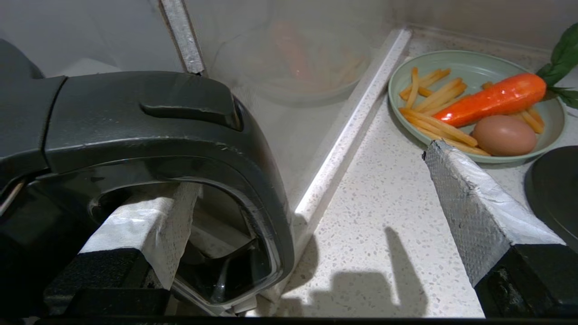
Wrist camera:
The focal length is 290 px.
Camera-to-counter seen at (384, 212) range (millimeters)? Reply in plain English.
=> It's roughly 300 mm from the lens.
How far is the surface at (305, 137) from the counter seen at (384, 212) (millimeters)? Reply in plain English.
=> Straight line: 133 mm.
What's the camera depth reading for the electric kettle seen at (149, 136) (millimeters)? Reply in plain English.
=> Roughly 73 mm.
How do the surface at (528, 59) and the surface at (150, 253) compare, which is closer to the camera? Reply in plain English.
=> It looks like the surface at (150, 253) is nearer.
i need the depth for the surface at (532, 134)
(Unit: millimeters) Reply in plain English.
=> Its depth is about 306 mm.
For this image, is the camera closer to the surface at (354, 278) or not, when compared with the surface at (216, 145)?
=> No.
